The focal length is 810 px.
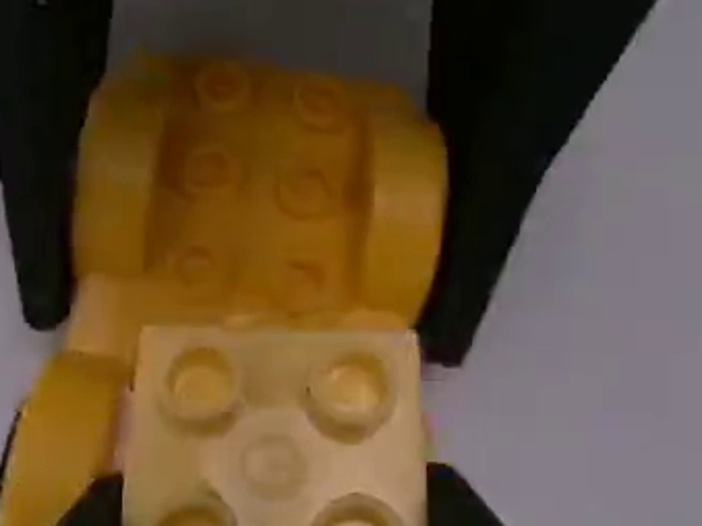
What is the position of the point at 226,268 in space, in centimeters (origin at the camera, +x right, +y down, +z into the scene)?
(-1.9, 0.1, 12.1)

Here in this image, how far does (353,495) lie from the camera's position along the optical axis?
3.31 inches

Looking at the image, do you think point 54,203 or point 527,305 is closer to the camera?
point 54,203

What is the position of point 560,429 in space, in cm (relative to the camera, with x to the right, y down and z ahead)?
(3.7, 2.9, 14.9)

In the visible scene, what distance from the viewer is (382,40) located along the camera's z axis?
0.559 ft

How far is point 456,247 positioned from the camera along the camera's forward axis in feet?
0.398

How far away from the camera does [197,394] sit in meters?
0.088

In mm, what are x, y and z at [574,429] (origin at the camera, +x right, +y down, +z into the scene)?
(39, 29, 149)

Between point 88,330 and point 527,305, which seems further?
point 527,305

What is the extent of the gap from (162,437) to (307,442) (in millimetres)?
15

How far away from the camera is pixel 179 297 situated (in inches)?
4.70

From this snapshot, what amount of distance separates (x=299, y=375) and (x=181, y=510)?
0.062 feet

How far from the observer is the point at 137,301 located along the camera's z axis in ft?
0.387

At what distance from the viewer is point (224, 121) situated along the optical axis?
12.5cm

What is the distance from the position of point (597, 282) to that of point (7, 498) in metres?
0.112

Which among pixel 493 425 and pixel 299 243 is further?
pixel 493 425

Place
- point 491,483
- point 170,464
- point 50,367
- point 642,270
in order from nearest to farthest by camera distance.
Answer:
point 170,464
point 50,367
point 491,483
point 642,270

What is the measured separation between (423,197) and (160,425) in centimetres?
5.3

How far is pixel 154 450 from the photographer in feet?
0.277

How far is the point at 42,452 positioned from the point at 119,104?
50 mm

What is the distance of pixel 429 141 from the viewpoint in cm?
12.2

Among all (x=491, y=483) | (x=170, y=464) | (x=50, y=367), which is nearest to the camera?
(x=170, y=464)

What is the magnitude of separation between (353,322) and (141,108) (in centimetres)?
4.5
